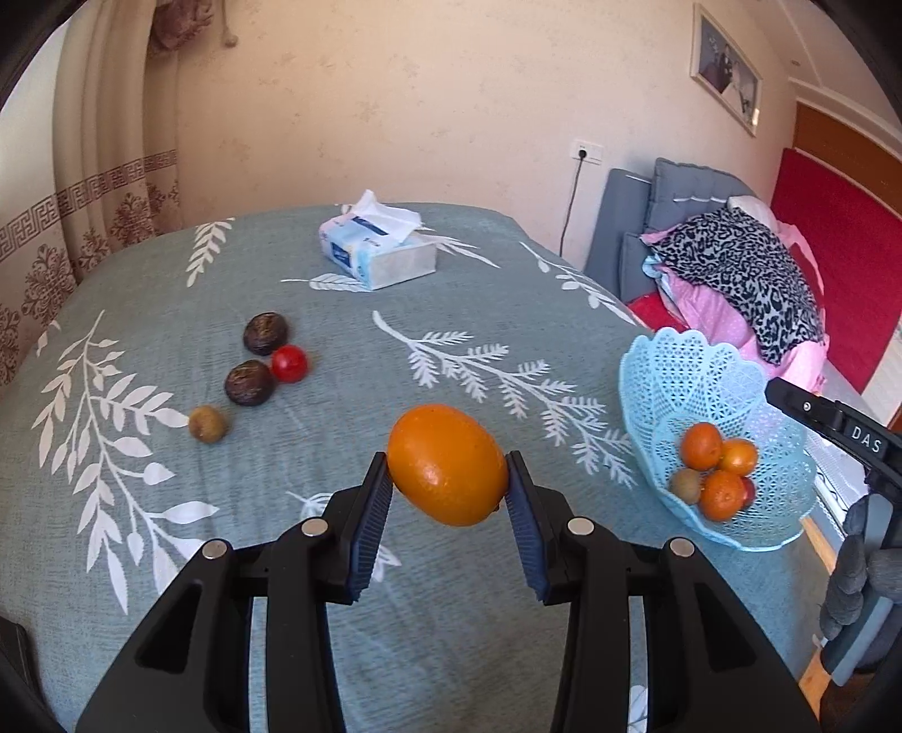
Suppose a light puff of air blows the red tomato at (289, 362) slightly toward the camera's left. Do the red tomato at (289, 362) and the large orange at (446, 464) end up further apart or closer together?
further apart
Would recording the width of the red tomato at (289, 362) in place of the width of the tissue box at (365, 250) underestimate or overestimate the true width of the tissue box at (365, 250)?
underestimate
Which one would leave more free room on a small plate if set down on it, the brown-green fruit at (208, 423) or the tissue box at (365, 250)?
the brown-green fruit
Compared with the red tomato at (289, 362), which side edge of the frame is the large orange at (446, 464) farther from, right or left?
left
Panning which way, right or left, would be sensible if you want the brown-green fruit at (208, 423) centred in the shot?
left
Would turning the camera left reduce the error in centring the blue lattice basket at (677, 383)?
no
